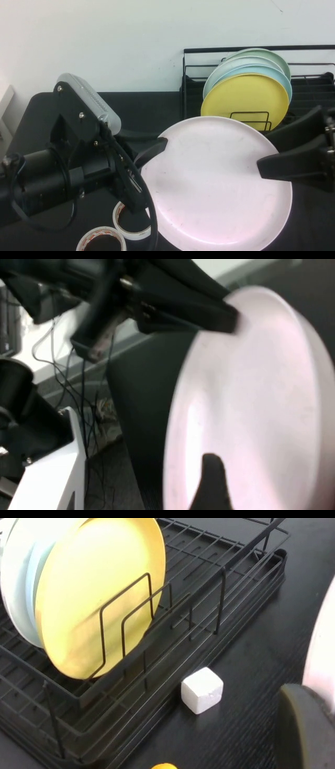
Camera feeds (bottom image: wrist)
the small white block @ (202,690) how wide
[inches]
Maybe 1.9 in.
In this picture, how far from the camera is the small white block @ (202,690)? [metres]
That's 0.468 m.
